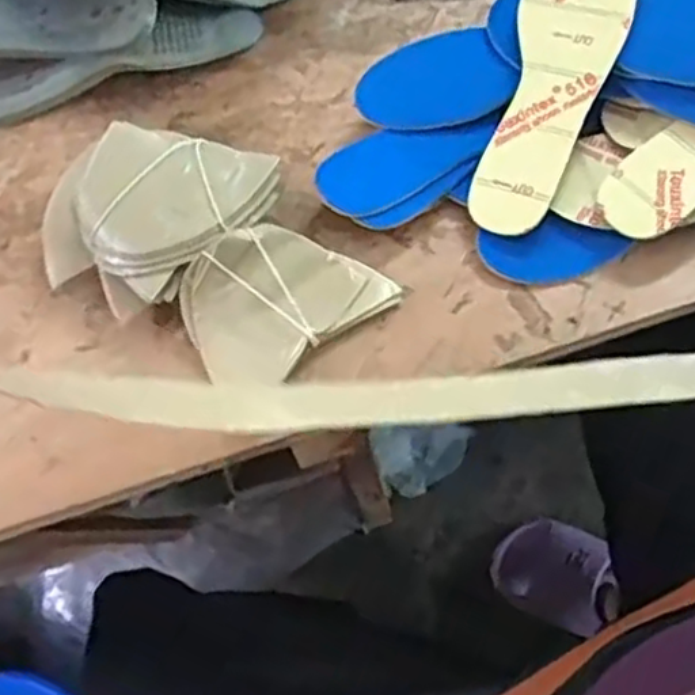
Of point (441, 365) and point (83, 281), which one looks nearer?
point (441, 365)

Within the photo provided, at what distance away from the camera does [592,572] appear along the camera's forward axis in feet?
3.490

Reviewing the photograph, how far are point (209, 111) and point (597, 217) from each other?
0.944 feet

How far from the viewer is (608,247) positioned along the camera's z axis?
1.682 feet

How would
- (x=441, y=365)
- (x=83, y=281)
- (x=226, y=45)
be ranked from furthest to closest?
(x=226, y=45), (x=83, y=281), (x=441, y=365)

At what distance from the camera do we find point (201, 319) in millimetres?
513

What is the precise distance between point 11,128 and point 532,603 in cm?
80.8

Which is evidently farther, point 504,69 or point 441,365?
point 504,69

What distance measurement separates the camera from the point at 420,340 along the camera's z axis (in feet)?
1.672

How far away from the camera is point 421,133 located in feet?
1.829

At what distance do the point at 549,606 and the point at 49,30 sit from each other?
85.6 cm

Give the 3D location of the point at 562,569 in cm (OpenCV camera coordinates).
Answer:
(27.4, 27.6, 111.2)

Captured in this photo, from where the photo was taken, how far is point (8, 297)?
56.2 centimetres

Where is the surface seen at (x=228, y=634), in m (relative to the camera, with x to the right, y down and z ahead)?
(-0.086, 0.215, 0.707)

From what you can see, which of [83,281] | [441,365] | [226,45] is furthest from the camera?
[226,45]

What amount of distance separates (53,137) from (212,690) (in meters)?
0.393

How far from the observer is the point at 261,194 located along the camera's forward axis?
52.8cm

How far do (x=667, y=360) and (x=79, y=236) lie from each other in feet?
1.139

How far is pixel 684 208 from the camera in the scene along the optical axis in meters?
0.495

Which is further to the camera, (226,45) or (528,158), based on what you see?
(226,45)

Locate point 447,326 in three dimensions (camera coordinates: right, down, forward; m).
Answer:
(0.059, -0.013, 0.511)

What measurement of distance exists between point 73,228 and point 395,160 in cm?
19.7

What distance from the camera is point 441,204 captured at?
0.550m
